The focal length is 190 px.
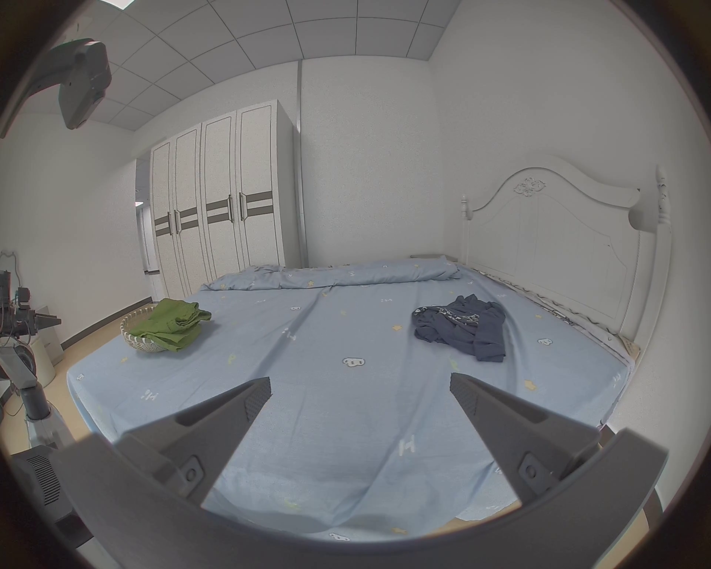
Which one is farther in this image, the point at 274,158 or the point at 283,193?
the point at 283,193

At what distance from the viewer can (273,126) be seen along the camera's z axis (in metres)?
1.235

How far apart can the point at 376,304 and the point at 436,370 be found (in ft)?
1.367

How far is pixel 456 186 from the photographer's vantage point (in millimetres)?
1536

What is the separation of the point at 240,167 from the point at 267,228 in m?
0.605

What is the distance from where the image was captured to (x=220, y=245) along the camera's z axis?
152.5 cm

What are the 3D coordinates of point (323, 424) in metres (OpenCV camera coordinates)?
(-0.052, 0.230, 0.276)

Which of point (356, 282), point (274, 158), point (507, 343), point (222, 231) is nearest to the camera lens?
point (507, 343)

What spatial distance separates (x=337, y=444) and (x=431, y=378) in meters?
0.230

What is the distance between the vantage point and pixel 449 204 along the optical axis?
69.00 inches

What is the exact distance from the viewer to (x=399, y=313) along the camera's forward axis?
0.686 m

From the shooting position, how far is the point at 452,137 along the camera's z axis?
142.1 cm

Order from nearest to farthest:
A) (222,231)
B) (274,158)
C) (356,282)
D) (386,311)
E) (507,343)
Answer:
(507,343)
(386,311)
(356,282)
(274,158)
(222,231)

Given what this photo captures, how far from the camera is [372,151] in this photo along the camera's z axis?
1.759 m

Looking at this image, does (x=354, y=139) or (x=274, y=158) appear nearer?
(x=274, y=158)

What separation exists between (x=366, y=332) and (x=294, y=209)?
1676 millimetres

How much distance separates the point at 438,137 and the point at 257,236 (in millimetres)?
2124

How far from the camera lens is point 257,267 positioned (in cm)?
137.1

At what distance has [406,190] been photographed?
6.133 feet

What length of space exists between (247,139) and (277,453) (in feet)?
6.500

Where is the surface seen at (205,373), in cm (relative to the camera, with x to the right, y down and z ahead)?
(-36.4, 21.5, 37.2)

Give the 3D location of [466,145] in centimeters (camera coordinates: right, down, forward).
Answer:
(92.2, -115.7, 122.7)

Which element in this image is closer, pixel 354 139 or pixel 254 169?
pixel 254 169
